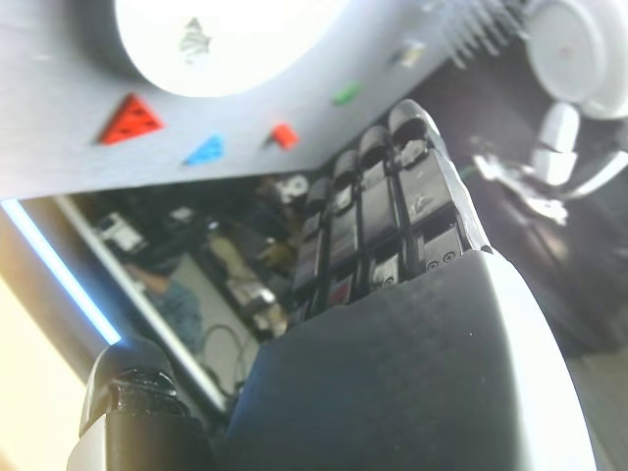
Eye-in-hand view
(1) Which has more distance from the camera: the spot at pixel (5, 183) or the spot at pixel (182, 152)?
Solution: spot at pixel (182, 152)
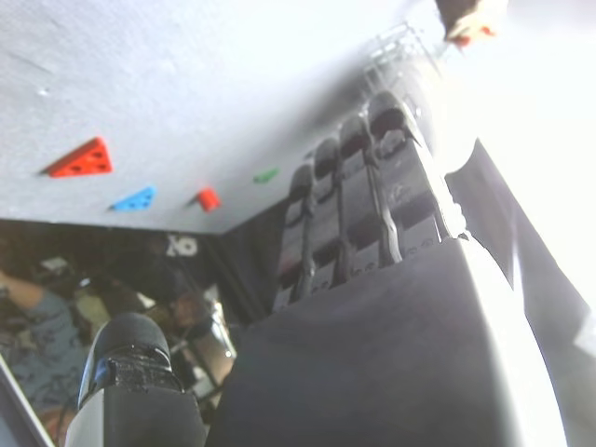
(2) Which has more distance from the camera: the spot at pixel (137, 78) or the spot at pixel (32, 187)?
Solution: spot at pixel (32, 187)
